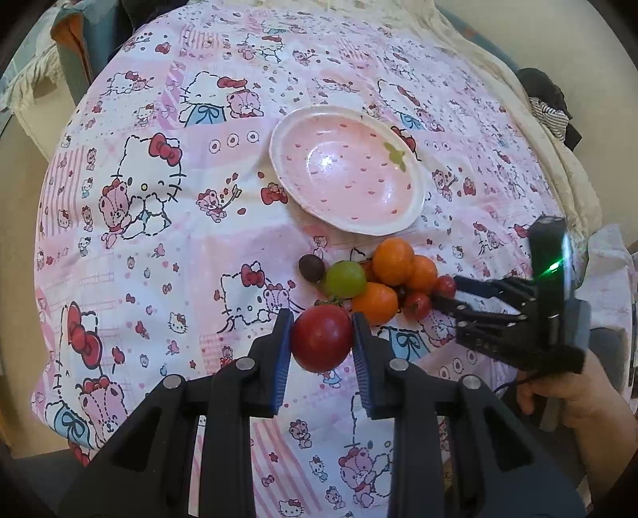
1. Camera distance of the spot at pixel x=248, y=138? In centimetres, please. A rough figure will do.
around 25 cm
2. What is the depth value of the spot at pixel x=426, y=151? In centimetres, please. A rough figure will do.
around 34 cm
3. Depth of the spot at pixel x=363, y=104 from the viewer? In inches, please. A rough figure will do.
around 13 in
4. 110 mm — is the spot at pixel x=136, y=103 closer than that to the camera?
no
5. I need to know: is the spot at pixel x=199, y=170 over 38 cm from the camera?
no
